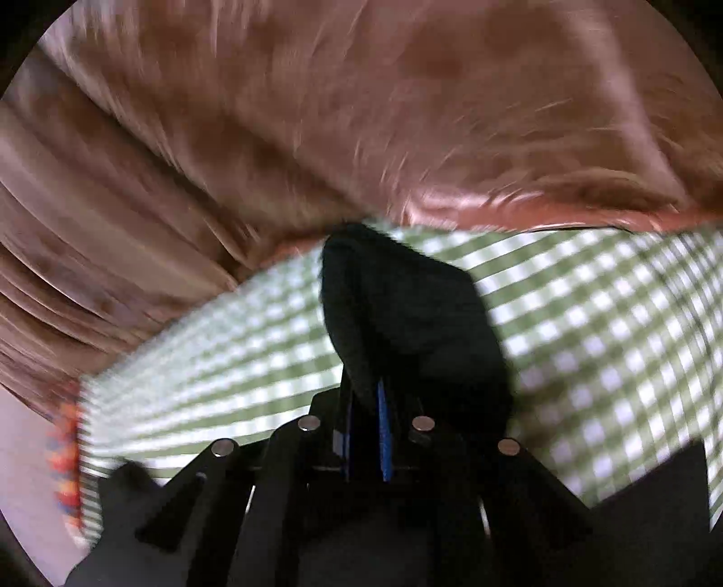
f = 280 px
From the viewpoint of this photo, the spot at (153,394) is 35 cm away.
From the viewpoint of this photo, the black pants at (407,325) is 22 cm away.
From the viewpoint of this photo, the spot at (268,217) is 31 cm away.
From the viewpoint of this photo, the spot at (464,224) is 27 cm away.
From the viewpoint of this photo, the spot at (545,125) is 15 cm away.
